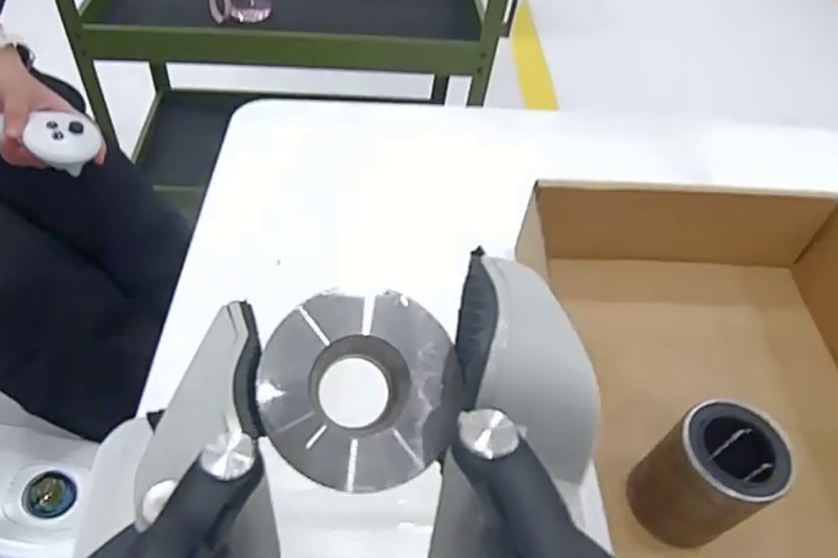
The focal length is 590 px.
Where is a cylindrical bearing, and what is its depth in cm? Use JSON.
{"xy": [695, 483], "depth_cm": 26.1}
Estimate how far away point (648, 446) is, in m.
0.335
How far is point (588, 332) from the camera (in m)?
0.383
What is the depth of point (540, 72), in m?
1.658
